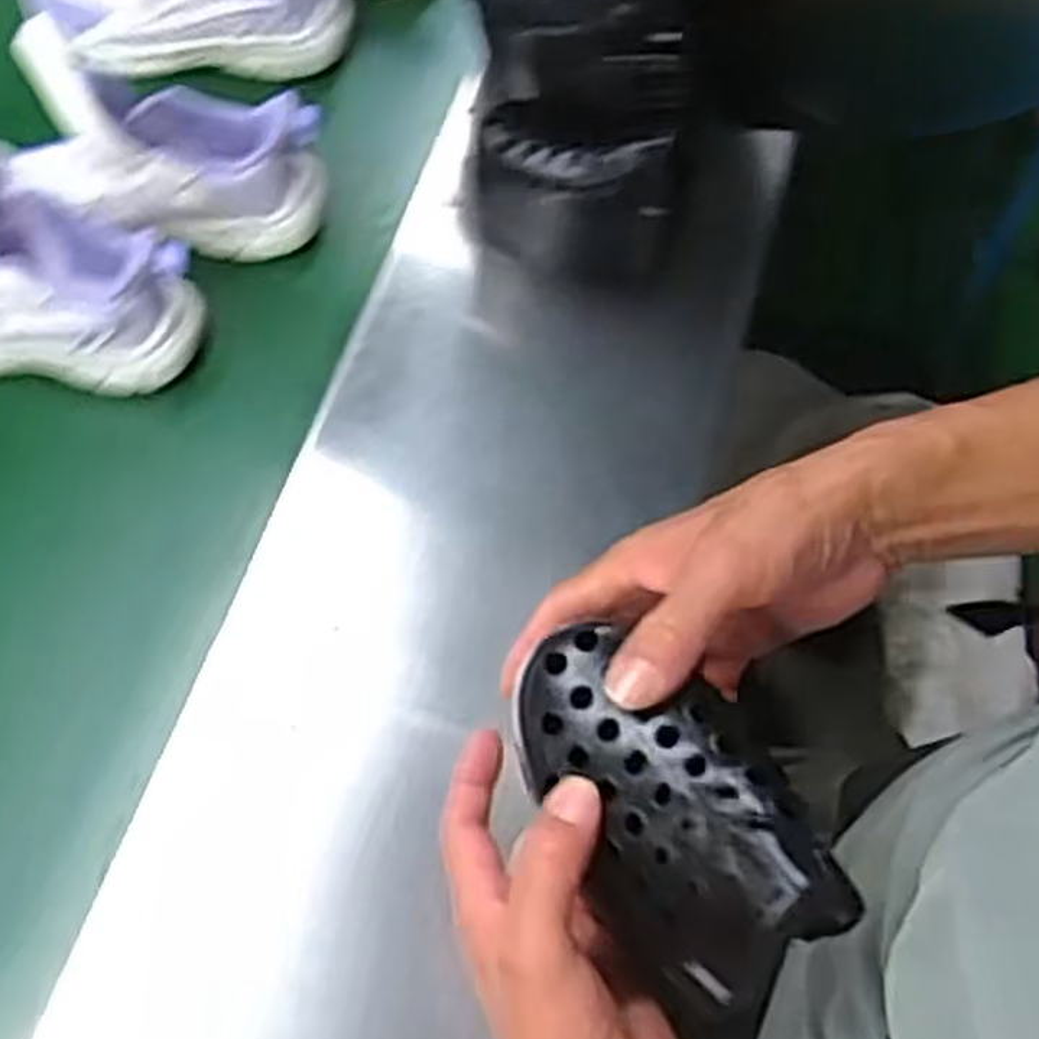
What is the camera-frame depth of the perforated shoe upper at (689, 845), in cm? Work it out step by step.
Opposite edges: (539, 644), (757, 997)
Real span across the line of sight ≈ 14.6 cm
Span in the image = √((757 − 539)² + (997 − 644)²) = 415 px
Focal length ≈ 1160 px
Distance = focal length × real span / span in the image = 1160 × 14.6 / 415 = 40.8 cm
